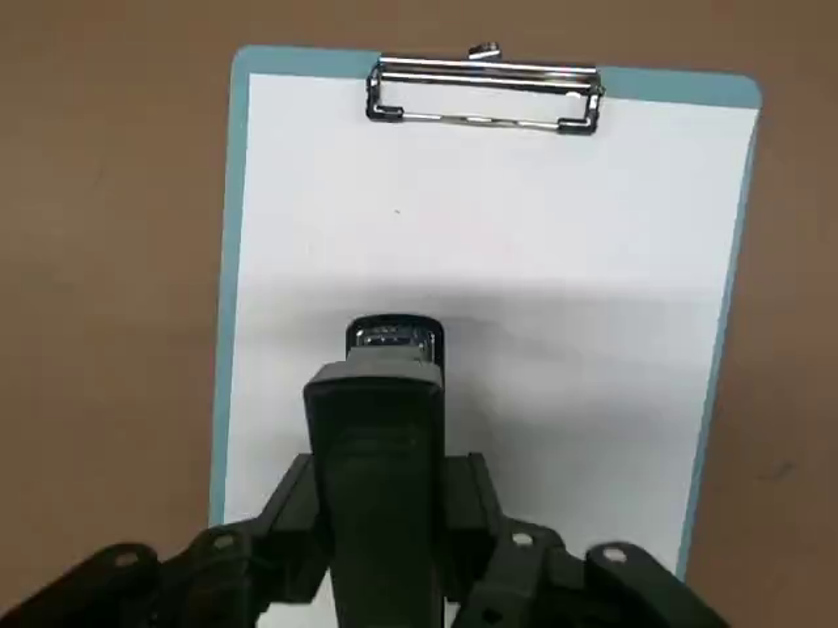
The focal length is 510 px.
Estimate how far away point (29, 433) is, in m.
0.250
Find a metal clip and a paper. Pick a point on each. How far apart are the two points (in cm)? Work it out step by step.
Metal clip: at (481, 71), depth ≈ 20.8 cm
Paper: at (568, 258), depth ≈ 21.5 cm
Difference in the image plane ≈ 8.6 cm
Depth difference = 21.5 - 20.8 = 0.7 cm
Straight-line distance = √(difference in the image plane² + depth difference²) = √(8.6² + 0.7²) = 8.6 cm
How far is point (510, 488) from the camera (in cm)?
22.8
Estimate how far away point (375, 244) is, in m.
0.222
